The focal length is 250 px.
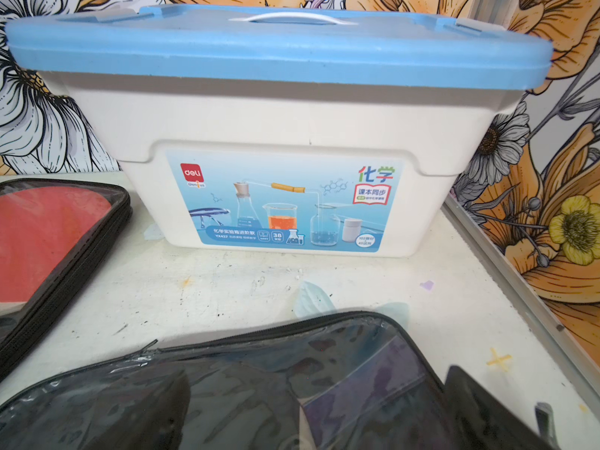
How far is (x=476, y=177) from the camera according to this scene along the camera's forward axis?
391 millimetres

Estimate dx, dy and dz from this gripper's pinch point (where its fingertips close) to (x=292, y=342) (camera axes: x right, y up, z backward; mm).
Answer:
(-11, -27, -92)

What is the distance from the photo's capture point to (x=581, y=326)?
0.239 m

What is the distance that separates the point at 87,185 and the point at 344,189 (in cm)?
32.3

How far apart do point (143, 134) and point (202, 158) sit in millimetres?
41

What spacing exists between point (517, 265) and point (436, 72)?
1.003ft

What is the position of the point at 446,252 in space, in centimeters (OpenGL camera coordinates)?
(16.9, -3.1, -27.8)

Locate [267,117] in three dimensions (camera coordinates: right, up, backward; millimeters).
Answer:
(-21, 66, -171)

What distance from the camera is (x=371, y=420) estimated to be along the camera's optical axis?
0.146 metres

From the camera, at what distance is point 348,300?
0.235 metres

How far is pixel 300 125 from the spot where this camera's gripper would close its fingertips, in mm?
141

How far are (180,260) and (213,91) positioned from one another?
7.02 inches

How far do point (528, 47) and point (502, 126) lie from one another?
265 mm

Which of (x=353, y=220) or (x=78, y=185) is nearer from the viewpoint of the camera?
(x=353, y=220)

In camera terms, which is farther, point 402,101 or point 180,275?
point 180,275

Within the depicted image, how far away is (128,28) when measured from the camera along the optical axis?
14.6cm

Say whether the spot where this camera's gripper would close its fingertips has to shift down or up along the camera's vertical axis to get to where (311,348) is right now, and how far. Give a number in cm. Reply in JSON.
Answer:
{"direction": "down", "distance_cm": 3.0}

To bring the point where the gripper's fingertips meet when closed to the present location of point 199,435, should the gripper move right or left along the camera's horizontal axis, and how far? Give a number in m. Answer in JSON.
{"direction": "left", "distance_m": 0.064}

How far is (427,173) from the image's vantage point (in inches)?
7.53

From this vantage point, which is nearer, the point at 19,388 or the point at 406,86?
the point at 406,86

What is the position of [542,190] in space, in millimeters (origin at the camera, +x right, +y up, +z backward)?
(289, 38, -283)

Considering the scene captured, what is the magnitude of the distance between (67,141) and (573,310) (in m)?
0.714

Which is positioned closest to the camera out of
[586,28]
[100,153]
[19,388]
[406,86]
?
[406,86]

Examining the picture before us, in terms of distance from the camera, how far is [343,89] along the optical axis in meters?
0.153

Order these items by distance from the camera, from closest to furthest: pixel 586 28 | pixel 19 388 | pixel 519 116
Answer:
pixel 19 388, pixel 586 28, pixel 519 116

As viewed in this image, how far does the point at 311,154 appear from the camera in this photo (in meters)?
0.189

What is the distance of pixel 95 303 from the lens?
0.244m
